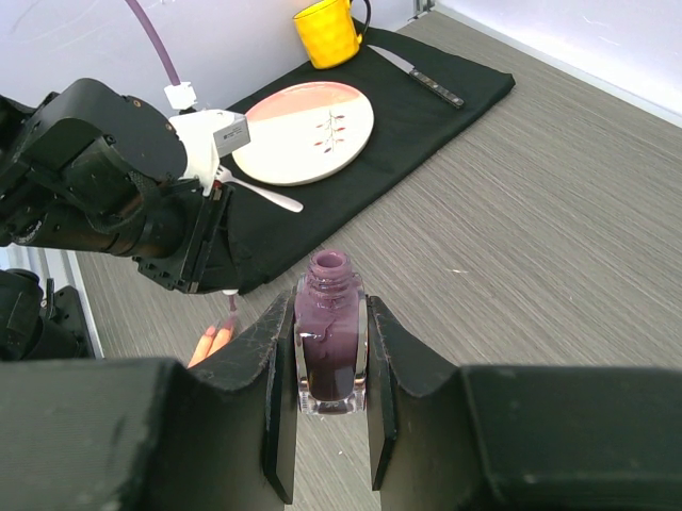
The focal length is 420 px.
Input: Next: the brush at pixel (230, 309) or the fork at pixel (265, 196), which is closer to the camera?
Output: That would be the brush.
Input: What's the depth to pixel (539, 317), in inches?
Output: Estimated at 15.6 inches.
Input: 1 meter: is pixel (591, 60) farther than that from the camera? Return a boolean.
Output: False
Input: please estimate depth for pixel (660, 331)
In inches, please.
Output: About 14.5 inches from the camera.
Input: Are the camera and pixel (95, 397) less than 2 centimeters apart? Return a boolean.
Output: False
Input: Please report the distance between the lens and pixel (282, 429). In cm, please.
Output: Around 9.3 centimeters.
